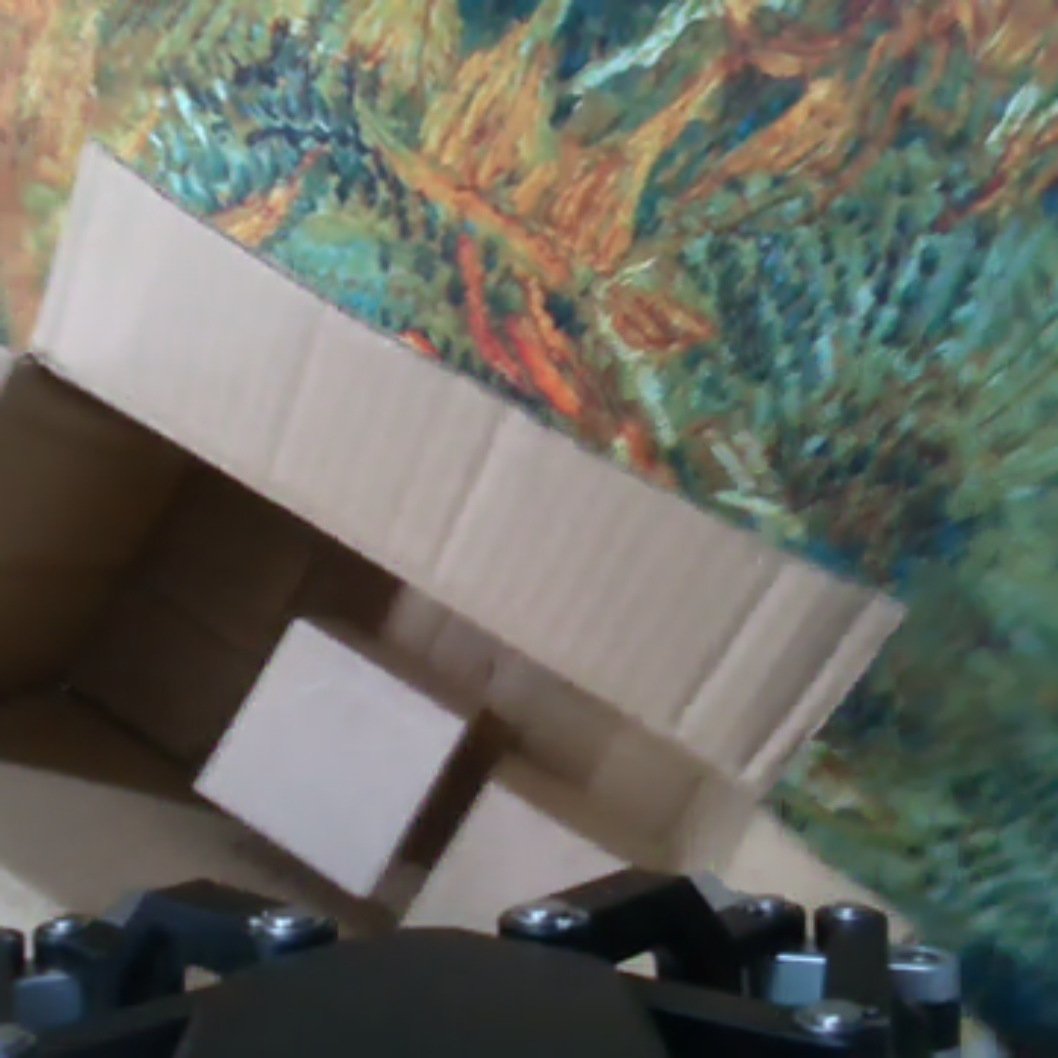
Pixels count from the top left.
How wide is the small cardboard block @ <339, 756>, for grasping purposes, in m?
About 0.059 m
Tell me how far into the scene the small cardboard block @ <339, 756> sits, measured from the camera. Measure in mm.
About 382 mm
